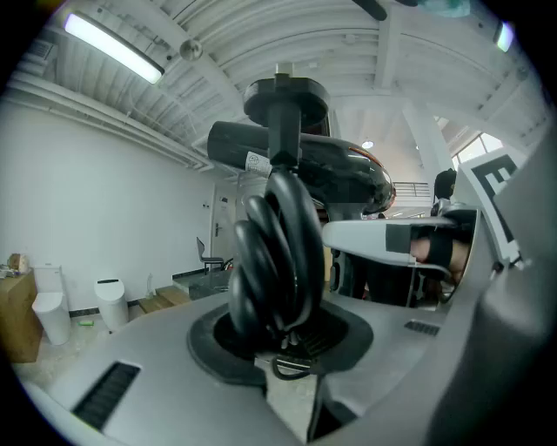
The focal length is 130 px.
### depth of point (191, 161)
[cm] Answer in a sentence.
The camera is separated from point (191, 161) by 219.4 cm.

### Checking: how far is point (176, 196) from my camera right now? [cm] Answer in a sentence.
In this image, the depth of point (176, 196) is roughly 208.6 cm.

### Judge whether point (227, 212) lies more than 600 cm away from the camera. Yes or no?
no

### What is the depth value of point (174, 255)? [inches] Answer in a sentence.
Seen from the camera, point (174, 255) lies at a depth of 80.8 in.

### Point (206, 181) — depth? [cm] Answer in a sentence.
Along the camera's viewing axis, point (206, 181) is 274.2 cm out.

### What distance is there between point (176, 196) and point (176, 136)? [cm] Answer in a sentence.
The distance of point (176, 196) from point (176, 136) is about 109.0 cm.

